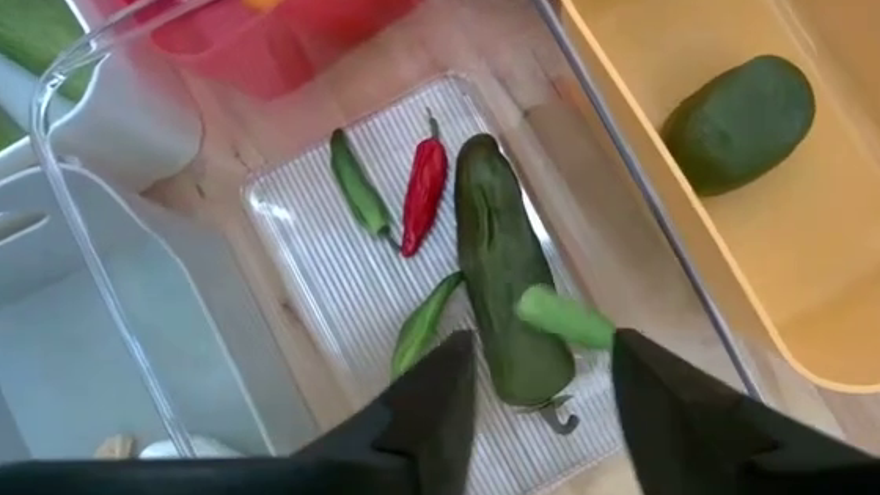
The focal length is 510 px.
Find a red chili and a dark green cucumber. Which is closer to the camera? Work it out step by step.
Red chili: at (423, 189), depth ≈ 24.2 cm
Dark green cucumber: at (498, 272), depth ≈ 21.6 cm
Comparison: 21.6 < 24.2
Answer: dark green cucumber
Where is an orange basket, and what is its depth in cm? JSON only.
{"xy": [868, 280], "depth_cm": 23.9}
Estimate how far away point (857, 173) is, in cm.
24.9
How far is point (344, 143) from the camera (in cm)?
24.5
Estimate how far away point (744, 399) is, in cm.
7.3
